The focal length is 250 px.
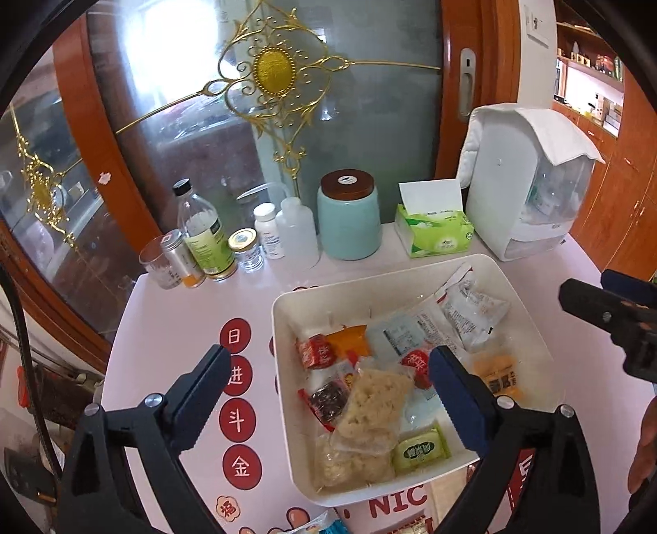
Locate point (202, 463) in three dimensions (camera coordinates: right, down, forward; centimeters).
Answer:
(-16.7, 24.7, 23.9)

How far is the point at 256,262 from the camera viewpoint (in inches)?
17.68

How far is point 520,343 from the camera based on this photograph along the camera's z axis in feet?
0.844

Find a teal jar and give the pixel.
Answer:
[349, 218]

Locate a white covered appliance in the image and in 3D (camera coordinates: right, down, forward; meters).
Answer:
(530, 181), at (0.305, -0.146, 0.266)

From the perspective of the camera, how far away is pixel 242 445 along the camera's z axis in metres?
0.259

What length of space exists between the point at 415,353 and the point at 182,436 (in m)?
0.266

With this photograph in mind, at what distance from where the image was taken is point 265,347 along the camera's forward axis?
355mm

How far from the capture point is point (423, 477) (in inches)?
6.55

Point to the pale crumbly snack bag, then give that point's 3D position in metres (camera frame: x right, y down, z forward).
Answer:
(370, 407), at (0.044, 0.130, 0.230)

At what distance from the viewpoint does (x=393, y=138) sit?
414 millimetres

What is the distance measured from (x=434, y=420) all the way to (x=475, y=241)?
1.193ft

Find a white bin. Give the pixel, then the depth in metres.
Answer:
(283,321), 0.315 metres

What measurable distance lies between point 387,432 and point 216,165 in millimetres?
472

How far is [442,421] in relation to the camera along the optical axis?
0.252 m

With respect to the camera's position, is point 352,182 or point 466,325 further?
point 352,182

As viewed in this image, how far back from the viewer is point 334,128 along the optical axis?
0.383 m

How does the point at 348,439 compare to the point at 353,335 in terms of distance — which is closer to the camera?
the point at 348,439

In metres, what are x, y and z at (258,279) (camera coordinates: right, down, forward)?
(-0.123, 0.002, 0.444)

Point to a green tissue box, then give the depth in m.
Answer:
(435,234), 0.399 m

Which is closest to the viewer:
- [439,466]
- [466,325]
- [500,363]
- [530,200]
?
[439,466]

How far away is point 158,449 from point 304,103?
1.446 feet
